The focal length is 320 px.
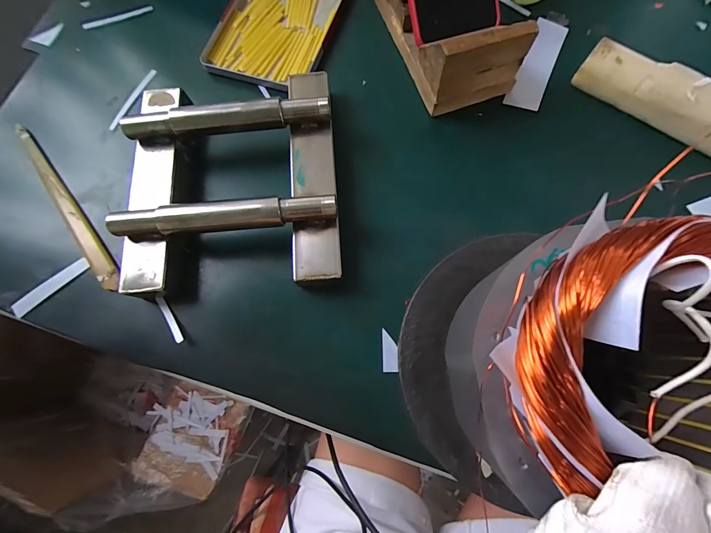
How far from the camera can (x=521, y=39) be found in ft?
0.830

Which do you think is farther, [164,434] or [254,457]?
[254,457]

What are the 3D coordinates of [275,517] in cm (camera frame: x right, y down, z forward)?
(-11.0, 34.7, 43.8)

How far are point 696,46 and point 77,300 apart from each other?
643 millimetres

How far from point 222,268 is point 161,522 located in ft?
3.152

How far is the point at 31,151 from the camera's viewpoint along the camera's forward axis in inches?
12.97

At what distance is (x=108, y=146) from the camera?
1.081 feet

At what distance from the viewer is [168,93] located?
11.93 inches

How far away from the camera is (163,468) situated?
64.7cm

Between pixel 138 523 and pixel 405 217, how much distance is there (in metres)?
1.093

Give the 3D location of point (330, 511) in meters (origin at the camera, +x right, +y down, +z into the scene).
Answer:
(-0.030, 0.295, 0.381)

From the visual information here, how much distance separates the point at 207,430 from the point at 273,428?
27.1cm

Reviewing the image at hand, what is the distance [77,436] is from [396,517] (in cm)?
76.1

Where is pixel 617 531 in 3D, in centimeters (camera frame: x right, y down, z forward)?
(7.2, 7.3, 8.7)

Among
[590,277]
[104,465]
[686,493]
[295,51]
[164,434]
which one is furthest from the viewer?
[104,465]

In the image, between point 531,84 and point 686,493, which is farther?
point 531,84

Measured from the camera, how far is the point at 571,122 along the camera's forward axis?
29.9 centimetres

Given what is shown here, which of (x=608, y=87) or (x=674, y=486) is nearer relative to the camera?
(x=674, y=486)

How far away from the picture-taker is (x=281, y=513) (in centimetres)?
44.1

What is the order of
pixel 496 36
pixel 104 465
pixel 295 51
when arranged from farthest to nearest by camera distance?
1. pixel 104 465
2. pixel 295 51
3. pixel 496 36

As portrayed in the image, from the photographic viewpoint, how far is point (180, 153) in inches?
11.59

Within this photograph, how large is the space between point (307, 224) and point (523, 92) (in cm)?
24.7

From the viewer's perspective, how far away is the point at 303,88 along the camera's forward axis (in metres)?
0.298
